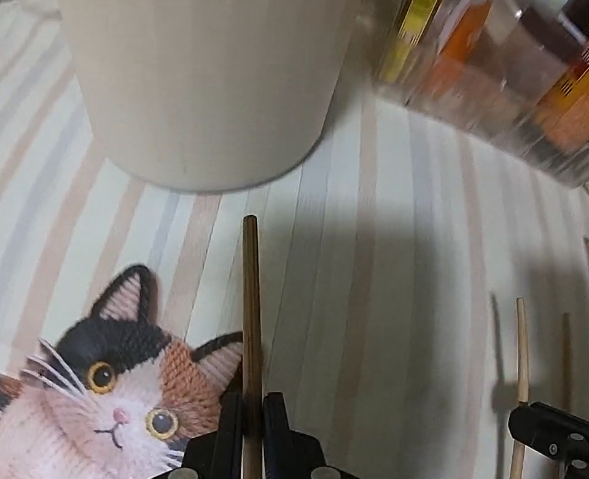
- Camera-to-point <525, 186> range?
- about 29.0 cm
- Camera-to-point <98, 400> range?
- about 15.7 cm
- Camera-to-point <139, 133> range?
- about 17.4 cm
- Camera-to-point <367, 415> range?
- about 18.2 cm
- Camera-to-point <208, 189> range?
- about 21.6 cm
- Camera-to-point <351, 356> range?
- about 19.4 cm
